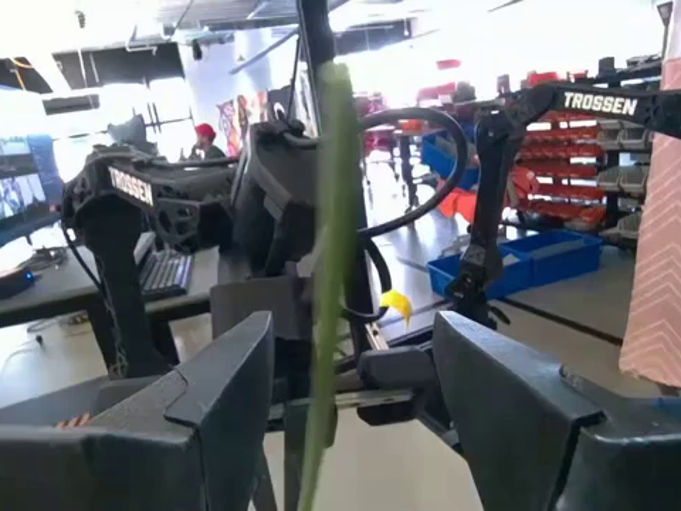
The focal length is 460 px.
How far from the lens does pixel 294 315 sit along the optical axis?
9.12 inches

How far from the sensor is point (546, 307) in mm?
2817

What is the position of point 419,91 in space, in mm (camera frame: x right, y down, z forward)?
(745, -1568, 4450)

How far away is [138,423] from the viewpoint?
5.7cm

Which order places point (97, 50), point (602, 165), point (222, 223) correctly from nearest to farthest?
point (222, 223), point (602, 165), point (97, 50)

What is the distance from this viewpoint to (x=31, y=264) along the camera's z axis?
1289 millimetres

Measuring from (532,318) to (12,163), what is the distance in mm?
2583

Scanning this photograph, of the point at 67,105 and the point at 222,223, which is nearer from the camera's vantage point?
the point at 222,223

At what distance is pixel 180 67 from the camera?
14.843 ft

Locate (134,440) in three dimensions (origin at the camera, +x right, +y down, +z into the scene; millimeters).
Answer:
(-19, 17, 40)

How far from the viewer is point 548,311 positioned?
9.038ft

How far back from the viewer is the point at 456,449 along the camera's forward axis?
60.8cm

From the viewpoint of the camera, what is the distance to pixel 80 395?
2.481 metres

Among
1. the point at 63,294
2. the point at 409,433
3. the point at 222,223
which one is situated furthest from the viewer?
the point at 63,294

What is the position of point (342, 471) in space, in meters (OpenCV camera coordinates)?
(0.002, 0.280, 0.590)

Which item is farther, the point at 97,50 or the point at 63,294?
the point at 97,50

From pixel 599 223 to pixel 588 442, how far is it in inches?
152.49

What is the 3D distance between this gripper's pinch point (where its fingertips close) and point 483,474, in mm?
39

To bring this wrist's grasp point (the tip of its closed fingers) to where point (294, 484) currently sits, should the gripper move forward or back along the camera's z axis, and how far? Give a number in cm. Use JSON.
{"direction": "forward", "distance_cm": 12.2}

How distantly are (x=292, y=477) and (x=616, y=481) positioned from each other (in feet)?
0.687

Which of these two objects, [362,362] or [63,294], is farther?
[63,294]

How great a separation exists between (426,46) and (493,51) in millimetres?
709

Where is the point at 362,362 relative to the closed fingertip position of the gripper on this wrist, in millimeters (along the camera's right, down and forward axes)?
(9, 42, 156)

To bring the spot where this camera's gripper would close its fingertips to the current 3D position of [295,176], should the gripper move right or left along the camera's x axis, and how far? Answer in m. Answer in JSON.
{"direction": "left", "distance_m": 0.030}

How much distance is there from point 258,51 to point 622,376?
13.873 feet

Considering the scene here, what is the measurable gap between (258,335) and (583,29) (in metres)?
4.438

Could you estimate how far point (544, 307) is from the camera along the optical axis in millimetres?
2819
